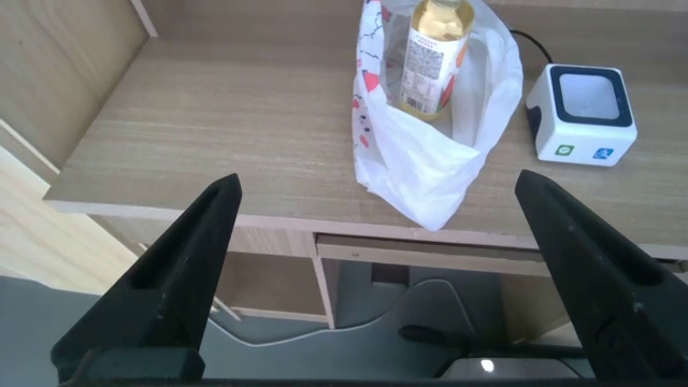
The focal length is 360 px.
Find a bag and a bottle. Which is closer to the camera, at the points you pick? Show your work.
Bag: at (419, 159), depth ≈ 31.0 cm
Bottle: at (443, 17), depth ≈ 35.6 cm
Compare the depths: 31.0 < 35.6
Closer to the camera: bag
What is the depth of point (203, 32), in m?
0.576
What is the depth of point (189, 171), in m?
0.424
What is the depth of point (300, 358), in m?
0.947
